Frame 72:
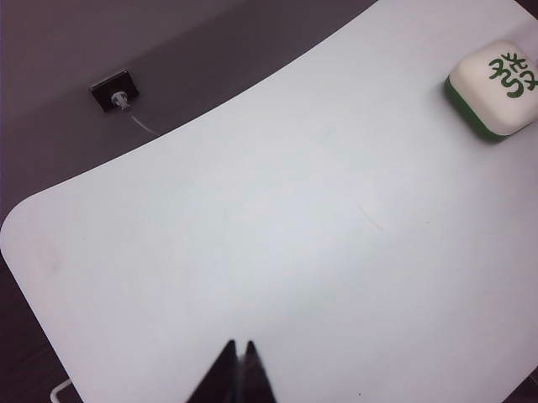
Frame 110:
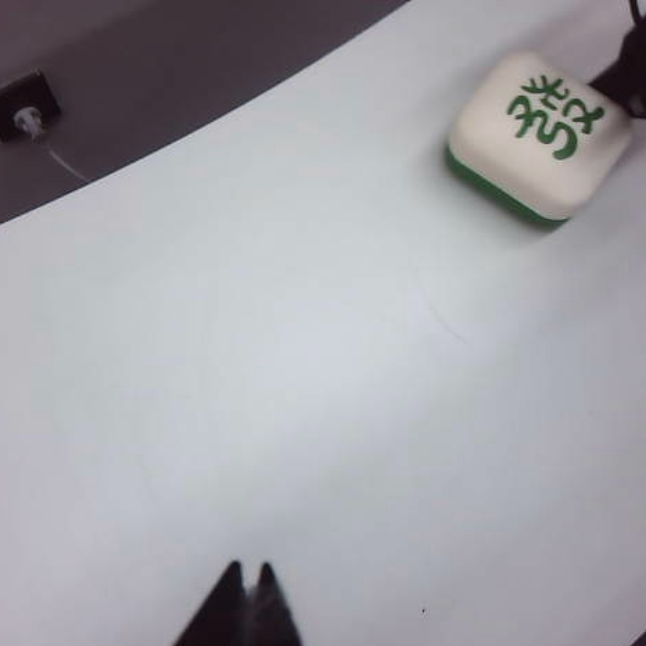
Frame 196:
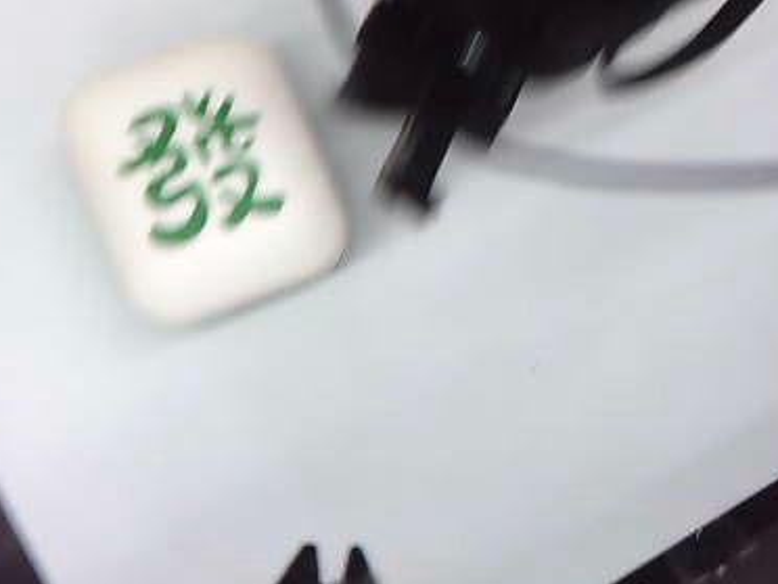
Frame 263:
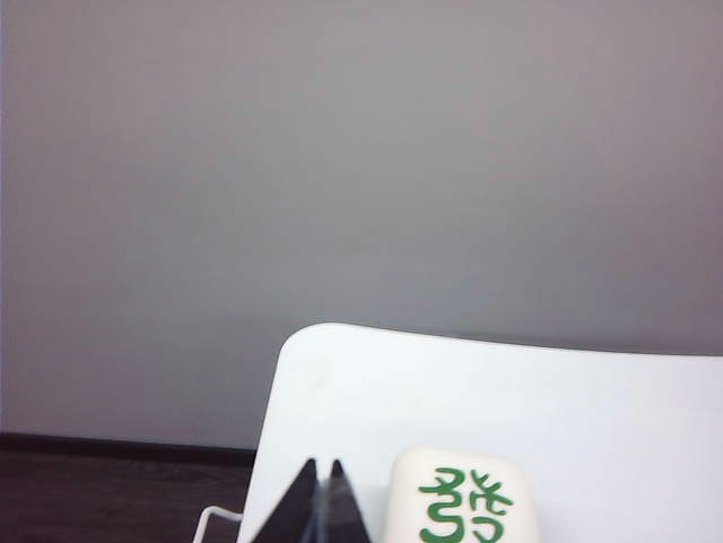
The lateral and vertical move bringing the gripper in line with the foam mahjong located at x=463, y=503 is 5.8 centimeters right and 16.4 centimeters down.
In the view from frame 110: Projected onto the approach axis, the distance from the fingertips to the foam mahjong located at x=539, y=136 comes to 36.5 centimeters.
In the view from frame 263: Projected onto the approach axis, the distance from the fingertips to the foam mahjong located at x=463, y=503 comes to 11.8 centimeters.
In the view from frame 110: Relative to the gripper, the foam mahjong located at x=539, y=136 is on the right.
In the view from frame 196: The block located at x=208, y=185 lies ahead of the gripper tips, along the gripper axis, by 23.0 centimeters.
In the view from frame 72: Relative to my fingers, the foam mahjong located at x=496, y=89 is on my right.
